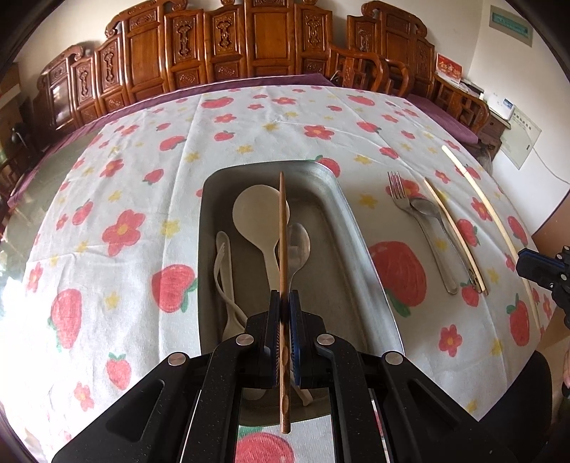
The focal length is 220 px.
Prompt: Compare the depth of the metal spoon at (x=298, y=246) and the open metal tray at (x=360, y=249); which is closer to the camera?
Response: the open metal tray

Prompt: I need the depth offset of the surface at (x=98, y=219) relative to the surface at (x=312, y=285), please.
Response: 34 mm

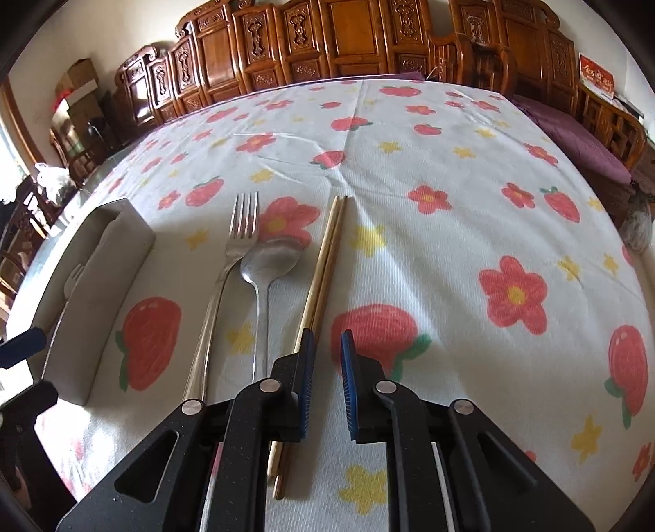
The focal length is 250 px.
Prompt: Compare the depth of the metal fork at (x=221, y=282) and the surface at (x=389, y=65); which is closer to the camera?
Response: the metal fork at (x=221, y=282)

Prompt: I need the depth offset of the surface at (x=467, y=171) relative to the metal spoon at (x=266, y=262), please.
Response: 32 mm

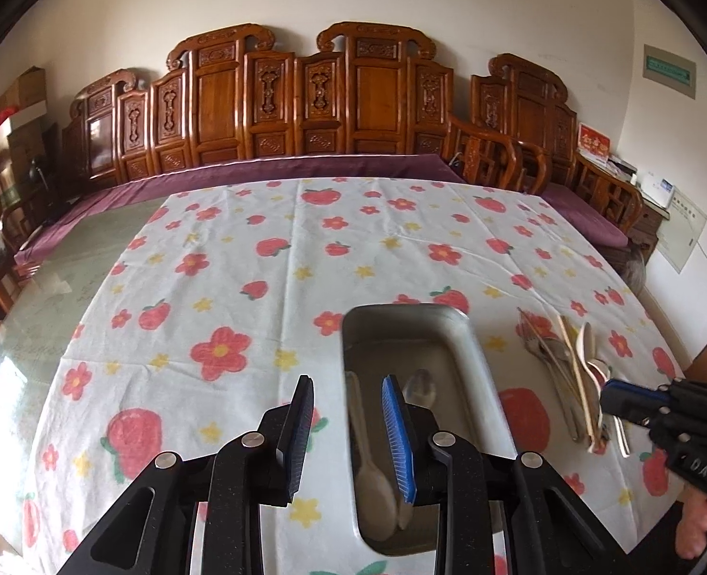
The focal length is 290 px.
Prompt: Compare the depth of the metal tray at (x=481, y=368) and the carved wooden chairs at (x=302, y=100); which is closer to the camera?
Response: the metal tray

Prompt: I need the depth offset of the surface at (x=588, y=328) relative to the surface at (x=342, y=531), please.
Response: 127 mm

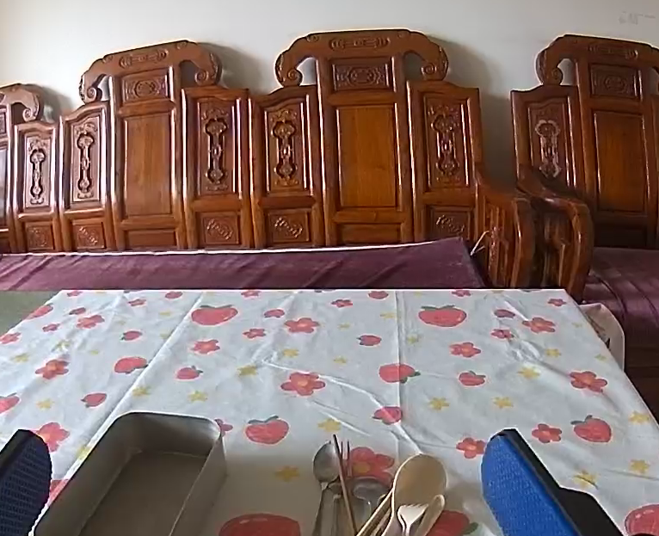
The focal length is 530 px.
Prompt: Compare the depth of the utensils at (x=378, y=527) and the surface at (x=637, y=64); which is closer to the camera?
Response: the utensils at (x=378, y=527)

